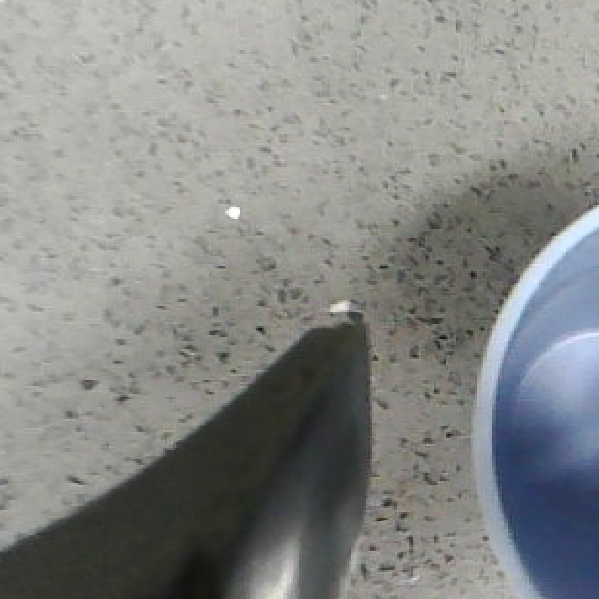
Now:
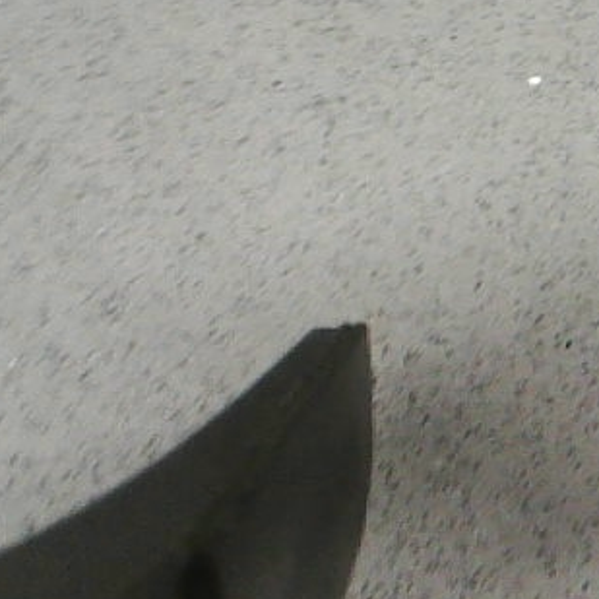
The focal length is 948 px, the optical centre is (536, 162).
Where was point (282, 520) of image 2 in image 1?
on the gripper
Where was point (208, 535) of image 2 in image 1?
on the gripper
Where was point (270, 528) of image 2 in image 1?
on the gripper
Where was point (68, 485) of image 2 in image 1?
out of view
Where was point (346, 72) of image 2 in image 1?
out of view
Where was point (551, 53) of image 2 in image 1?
out of view
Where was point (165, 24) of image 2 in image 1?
out of view
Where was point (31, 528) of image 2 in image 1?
out of view
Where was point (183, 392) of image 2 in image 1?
out of view
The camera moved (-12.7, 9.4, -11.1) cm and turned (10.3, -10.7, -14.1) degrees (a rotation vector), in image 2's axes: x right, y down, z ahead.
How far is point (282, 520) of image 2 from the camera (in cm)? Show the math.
In image 1: it moves with the camera, so can't triangulate
Estimated depth: about 8.6 cm
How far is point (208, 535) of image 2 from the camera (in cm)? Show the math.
In image 1: it moves with the camera, so can't triangulate
Estimated depth: about 7.2 cm
